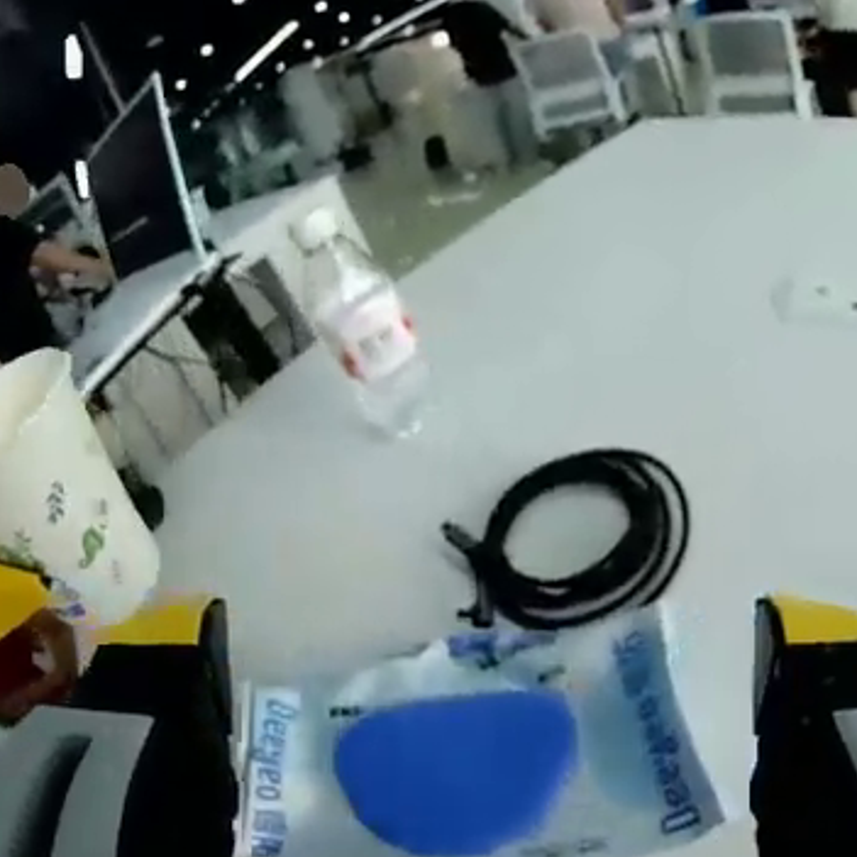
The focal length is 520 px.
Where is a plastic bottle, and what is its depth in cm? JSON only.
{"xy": [355, 306], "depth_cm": 31.1}
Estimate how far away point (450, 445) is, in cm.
35.5
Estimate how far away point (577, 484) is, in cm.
28.7
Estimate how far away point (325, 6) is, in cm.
410.7
